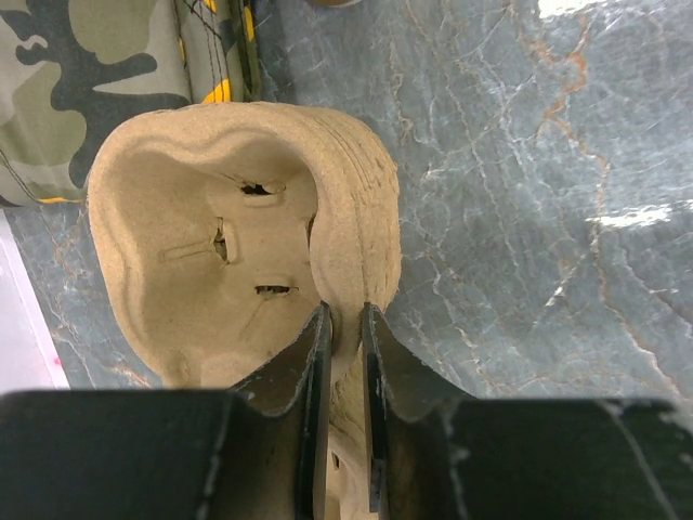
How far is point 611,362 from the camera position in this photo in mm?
223

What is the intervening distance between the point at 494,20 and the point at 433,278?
0.133 m

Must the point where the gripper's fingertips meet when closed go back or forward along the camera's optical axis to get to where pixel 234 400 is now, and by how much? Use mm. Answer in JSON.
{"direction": "back", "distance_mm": 111}

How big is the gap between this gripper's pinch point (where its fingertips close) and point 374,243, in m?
0.027

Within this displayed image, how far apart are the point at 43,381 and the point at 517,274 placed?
38.8 cm

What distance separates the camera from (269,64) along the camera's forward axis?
23.7 cm

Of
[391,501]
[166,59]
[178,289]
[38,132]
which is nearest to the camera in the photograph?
[391,501]

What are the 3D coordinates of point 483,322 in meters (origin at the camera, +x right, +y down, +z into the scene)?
(0.073, 0.034, 0.238)

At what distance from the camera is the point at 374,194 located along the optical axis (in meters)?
0.151

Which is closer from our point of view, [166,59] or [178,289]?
[178,289]

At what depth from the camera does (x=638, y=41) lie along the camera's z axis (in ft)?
0.606

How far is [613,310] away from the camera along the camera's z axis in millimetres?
216

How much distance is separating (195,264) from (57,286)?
224 mm

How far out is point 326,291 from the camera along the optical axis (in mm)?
142

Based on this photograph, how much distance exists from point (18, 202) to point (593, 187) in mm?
344

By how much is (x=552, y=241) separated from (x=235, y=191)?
158 millimetres

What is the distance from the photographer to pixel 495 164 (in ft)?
0.706

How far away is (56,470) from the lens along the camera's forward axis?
30mm

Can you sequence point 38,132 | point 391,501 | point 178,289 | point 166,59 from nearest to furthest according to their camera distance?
point 391,501, point 178,289, point 166,59, point 38,132

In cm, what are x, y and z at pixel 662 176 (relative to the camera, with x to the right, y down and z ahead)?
(14.4, -4.0, 19.5)

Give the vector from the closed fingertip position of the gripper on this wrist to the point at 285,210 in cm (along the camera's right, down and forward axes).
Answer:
(-2.7, -4.0, 3.2)

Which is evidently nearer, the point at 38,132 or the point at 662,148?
the point at 662,148

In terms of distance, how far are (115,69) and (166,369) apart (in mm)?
161

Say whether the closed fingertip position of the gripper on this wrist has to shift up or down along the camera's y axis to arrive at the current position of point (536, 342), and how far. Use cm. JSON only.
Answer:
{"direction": "down", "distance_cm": 2.6}

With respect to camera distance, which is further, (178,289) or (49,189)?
(49,189)

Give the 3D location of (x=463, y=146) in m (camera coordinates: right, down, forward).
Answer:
(0.057, -0.059, 0.218)

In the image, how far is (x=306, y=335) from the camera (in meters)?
0.113
